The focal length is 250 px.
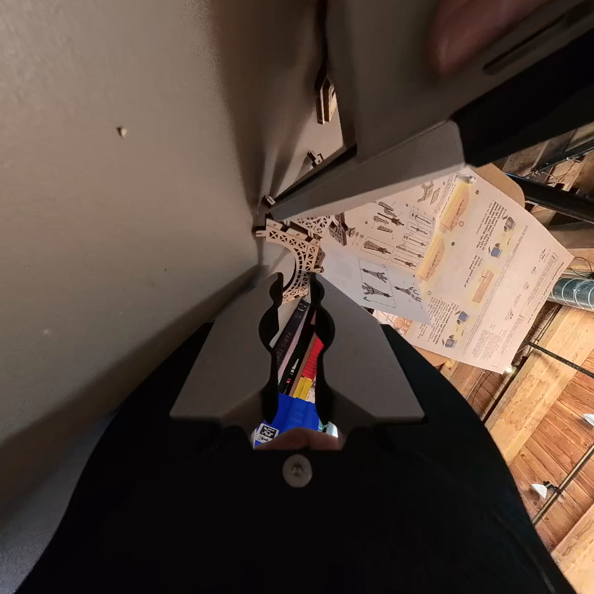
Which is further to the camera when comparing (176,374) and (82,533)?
(176,374)

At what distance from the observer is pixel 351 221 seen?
0.315 meters

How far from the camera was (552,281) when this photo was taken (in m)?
0.536

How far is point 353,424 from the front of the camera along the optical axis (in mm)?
68

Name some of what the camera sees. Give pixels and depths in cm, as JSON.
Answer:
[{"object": "dark box", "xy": [289, 337], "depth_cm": 31.4}, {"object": "instruction sheet", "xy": [450, 273], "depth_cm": 41.6}]

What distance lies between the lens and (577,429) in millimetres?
2424

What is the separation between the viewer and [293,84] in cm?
9.0

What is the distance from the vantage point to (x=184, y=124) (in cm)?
5.2

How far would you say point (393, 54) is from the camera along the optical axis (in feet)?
0.208

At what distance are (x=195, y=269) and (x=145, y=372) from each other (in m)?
0.033

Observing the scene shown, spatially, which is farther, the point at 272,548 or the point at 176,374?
the point at 176,374

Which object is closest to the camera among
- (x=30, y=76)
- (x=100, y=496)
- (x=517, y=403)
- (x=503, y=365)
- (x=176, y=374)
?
(x=30, y=76)

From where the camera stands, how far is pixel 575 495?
2.241 meters

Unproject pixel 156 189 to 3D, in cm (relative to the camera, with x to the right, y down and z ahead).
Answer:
(-2.9, -2.2, 5.2)

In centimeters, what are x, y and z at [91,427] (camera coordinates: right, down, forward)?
(-5.0, 3.2, 6.1)

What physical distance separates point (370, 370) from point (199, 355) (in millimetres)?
54

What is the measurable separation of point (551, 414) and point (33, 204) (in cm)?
409.6
